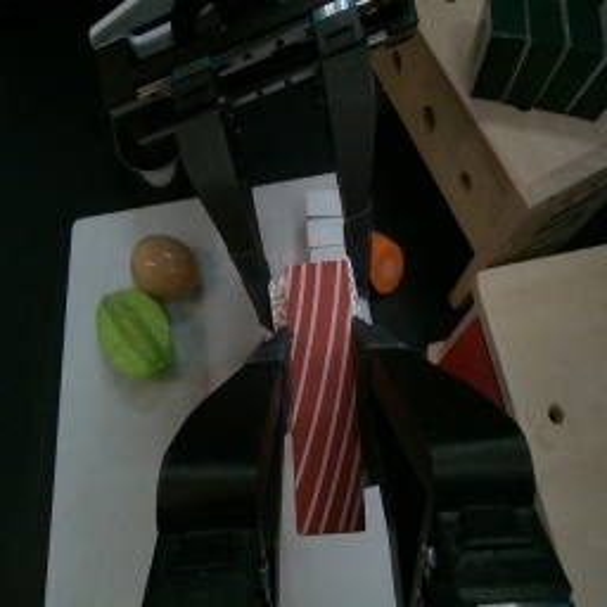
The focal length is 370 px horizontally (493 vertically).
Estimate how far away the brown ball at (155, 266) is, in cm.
30.6
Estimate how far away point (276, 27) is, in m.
0.161
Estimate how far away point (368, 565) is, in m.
0.262
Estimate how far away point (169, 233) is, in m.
0.366
